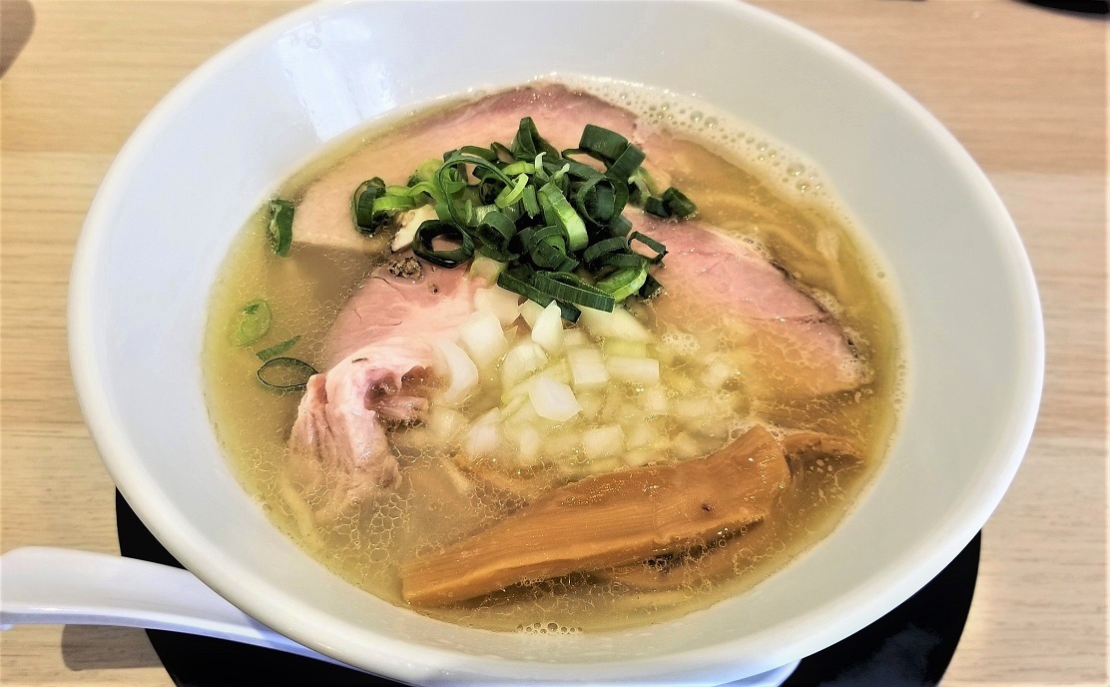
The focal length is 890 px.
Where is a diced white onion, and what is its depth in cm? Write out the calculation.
Location: (614, 325)
Opposite edges: (581, 317), (651, 333)
Size in the image = sqrt((651 - 581)**2 + (333 - 317)**2) = 72 px
Physical size ~ 1.6 cm
Depth = focal length * physical size / size in the image = 890 * 1.6 / 72 = 19.8 cm
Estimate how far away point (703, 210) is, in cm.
22.6
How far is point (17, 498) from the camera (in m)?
0.197
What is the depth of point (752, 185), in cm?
22.9
